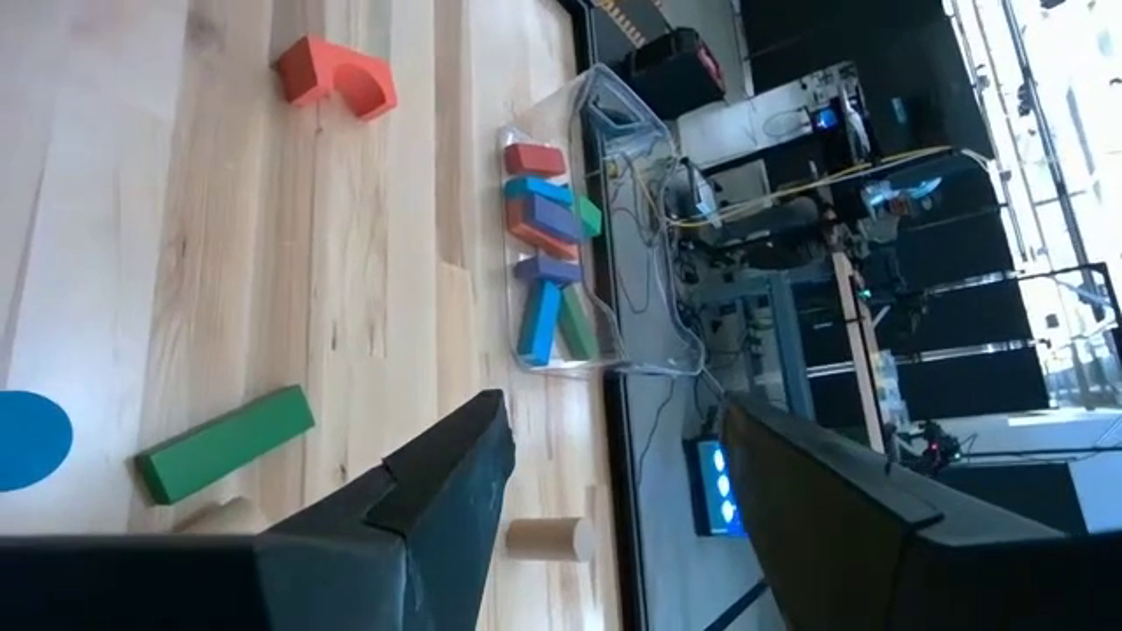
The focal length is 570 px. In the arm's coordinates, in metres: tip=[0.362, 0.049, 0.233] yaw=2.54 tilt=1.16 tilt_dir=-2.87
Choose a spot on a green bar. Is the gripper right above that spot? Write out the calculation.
Green bar: pixel (225, 444)
Where the gripper would land: (120, 494)
Error right in the image: about 0.030 m
Error up in the image: about 0.024 m
Image right, in the arm's axes = (cos(yaw), sin(yaw)) = (cos(2.54), sin(2.54)) = (-0.824, 0.566)
Image up, in the arm's axes = (-sin(yaw), cos(yaw)) = (-0.566, -0.824)
Move = error right * image right + error up * image up = 0.030 * (-0.824, 0.566) + 0.024 * (-0.566, -0.824) = (-0.038, -0.003) m
New position = tip + move = (0.362, 0.049) + (-0.038, -0.003) = (0.324, 0.046) m
Distance to move = sqrt((-0.038)^2 + (-0.003)^2) = 0.038 m
Lined up (within 0.02 m)? 0.038 >= 0.02, so no
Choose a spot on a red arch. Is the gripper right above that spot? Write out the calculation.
Red arch: pixel (335, 76)
Where the gripper would land: (120, 494)
Error right in the image: about 0.034 m
Error up in the image: about 0.246 m
Image right, in the arm's axes = (cos(yaw), sin(yaw)) = (cos(2.54), sin(2.54)) = (-0.824, 0.566)
Image up, in the arm's axes = (-sin(yaw), cos(yaw)) = (-0.566, -0.824)
Move = error right * image right + error up * image up = 0.034 * (-0.824, 0.566) + 0.246 * (-0.566, -0.824) = (-0.167, -0.183) m
New position = tip + move = (0.362, 0.049) + (-0.167, -0.183) = (0.195, -0.134) m
Distance to move = sqrt((-0.167)^2 + (-0.183)^2) = 0.248 m
Lined up (within 0.02 m)? 0.248 >= 0.02, so no
